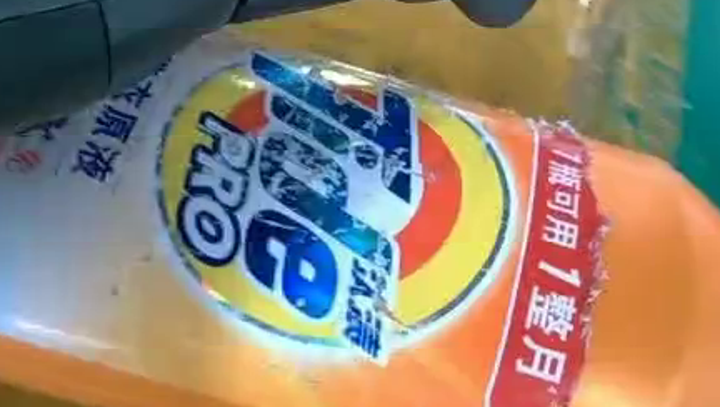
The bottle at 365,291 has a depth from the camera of 124 millimetres.
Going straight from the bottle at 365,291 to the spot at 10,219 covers 63 millimetres.
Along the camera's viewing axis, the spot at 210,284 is 123 millimetres out.
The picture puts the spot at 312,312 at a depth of 123 millimetres.
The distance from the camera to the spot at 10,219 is 123 millimetres.
